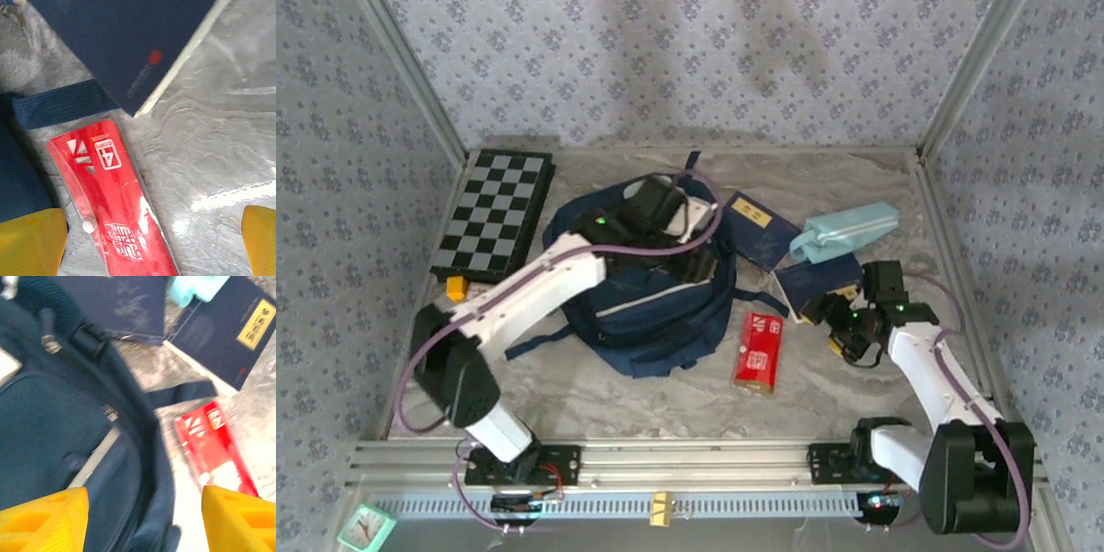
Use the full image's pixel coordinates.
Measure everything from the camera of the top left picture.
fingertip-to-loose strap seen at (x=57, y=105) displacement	left by 63 mm, up by 17 mm and forward by 82 mm
